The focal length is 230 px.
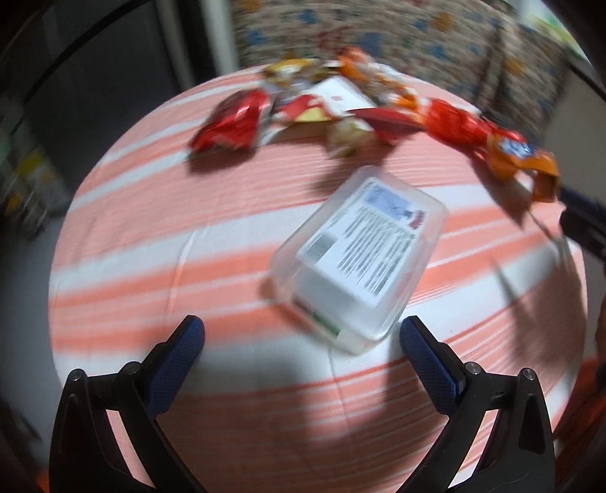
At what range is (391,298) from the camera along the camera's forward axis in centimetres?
8.7

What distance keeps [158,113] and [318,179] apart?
313mm

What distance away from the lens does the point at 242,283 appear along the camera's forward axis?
12.6 cm

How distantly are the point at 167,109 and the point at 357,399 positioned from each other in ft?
1.403

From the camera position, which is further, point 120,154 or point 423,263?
point 120,154

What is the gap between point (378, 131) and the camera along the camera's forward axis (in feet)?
0.363

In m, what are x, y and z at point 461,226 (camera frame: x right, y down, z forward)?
(0.117, -0.017, 0.141)

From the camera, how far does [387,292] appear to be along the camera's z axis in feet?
0.290

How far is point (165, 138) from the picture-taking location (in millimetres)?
224

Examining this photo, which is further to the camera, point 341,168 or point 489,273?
point 341,168

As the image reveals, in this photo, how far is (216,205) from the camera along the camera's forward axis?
158 millimetres

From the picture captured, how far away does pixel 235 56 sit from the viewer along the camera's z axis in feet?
1.672

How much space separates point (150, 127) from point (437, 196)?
36.1 centimetres

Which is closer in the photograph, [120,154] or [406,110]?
[406,110]

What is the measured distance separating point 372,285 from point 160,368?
87mm

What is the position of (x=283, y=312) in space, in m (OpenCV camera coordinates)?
(-0.009, 0.031, 0.116)

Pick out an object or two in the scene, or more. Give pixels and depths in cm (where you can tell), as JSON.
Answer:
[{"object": "orange-and-white striped cloth", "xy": [152, 266], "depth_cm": 13.4}, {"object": "orange snack bag", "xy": [519, 156]}, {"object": "red foil bag", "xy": [233, 121], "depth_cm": 14.3}, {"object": "clear plastic box", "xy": [360, 258]}]

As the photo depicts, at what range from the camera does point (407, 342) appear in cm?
9.6
